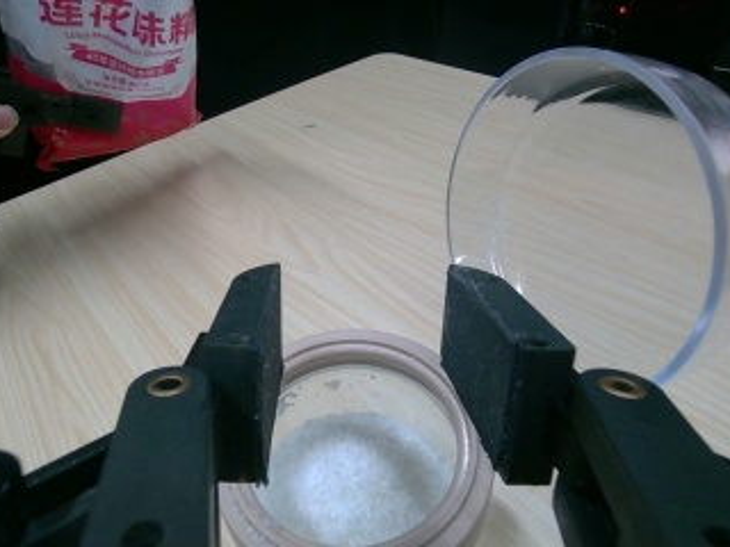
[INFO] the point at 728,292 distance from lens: 3 in.
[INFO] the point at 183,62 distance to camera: 14 in.
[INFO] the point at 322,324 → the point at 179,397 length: 9 in.
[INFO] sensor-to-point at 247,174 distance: 18 in.
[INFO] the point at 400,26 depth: 60 in.
